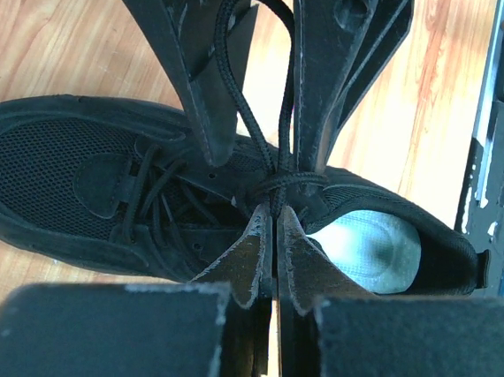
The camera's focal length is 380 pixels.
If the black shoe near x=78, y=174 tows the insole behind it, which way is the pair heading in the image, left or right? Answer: left
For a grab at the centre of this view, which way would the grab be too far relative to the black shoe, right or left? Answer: right
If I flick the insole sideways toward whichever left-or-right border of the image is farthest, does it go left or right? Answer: left
